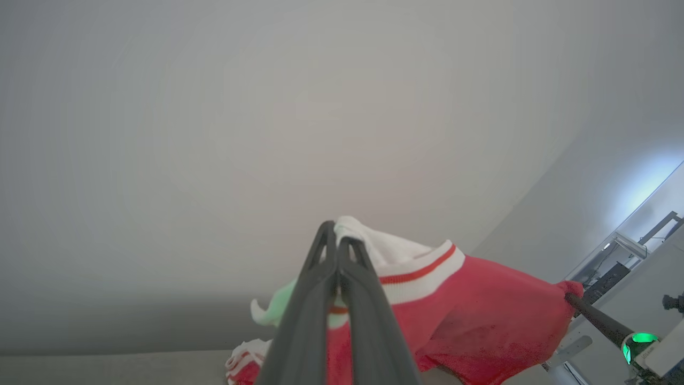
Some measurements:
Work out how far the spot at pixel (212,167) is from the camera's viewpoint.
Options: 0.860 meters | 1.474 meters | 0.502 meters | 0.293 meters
0.293 meters
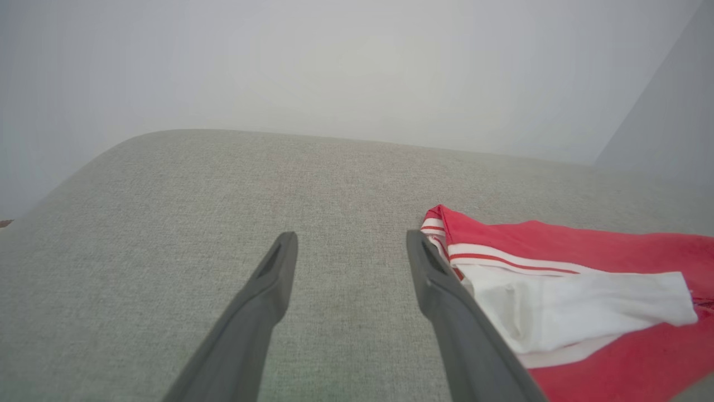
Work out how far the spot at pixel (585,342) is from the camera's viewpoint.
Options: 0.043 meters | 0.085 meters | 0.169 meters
0.169 meters
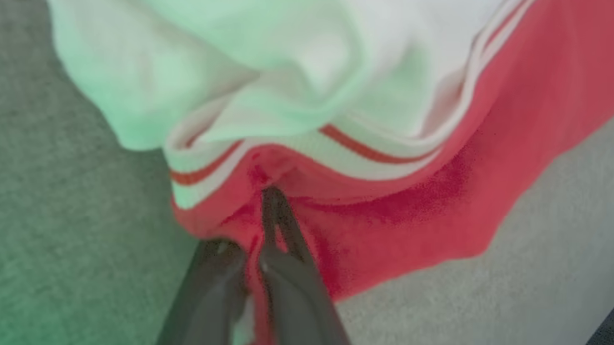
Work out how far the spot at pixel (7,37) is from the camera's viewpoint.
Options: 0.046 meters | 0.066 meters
0.066 meters
